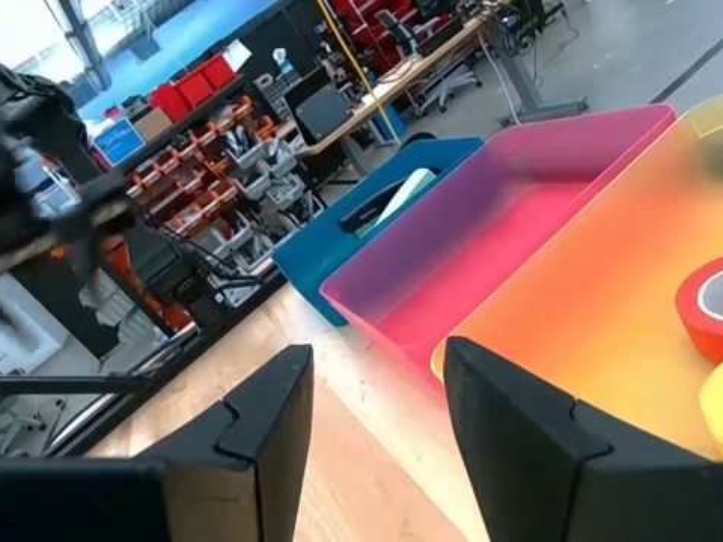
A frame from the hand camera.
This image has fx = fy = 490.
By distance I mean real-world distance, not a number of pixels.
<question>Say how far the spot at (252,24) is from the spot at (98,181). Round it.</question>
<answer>479cm</answer>
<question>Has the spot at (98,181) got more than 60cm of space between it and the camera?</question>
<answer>No</answer>
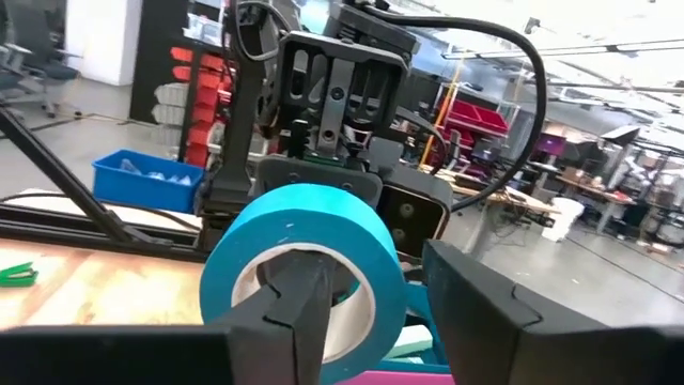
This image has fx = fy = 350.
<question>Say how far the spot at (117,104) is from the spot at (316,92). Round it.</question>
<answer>508cm</answer>
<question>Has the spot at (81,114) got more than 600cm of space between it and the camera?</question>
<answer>No</answer>
